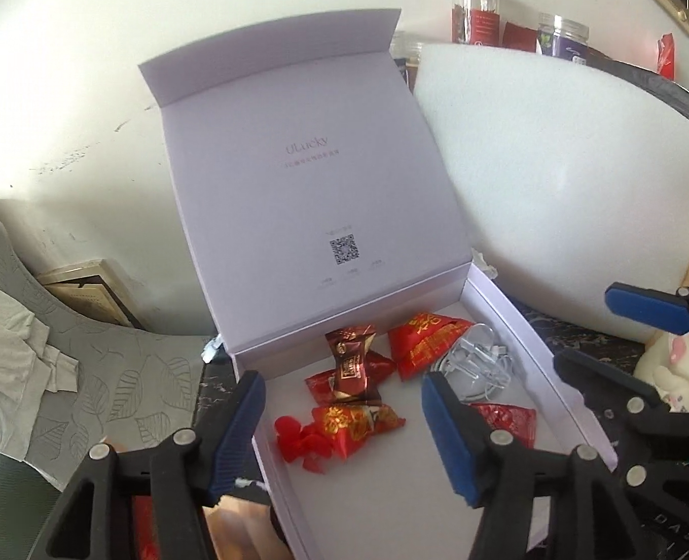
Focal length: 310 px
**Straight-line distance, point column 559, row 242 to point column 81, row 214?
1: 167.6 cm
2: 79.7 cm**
2

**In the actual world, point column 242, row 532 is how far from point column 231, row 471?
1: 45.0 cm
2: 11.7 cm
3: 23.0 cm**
2

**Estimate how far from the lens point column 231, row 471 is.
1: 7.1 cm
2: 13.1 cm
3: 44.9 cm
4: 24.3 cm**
1

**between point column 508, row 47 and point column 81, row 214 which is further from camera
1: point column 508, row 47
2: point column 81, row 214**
2

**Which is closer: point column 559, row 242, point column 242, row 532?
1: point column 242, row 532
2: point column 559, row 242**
1

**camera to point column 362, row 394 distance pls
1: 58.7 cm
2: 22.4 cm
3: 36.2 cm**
2

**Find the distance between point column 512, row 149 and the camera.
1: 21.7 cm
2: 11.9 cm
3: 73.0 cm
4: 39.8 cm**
1

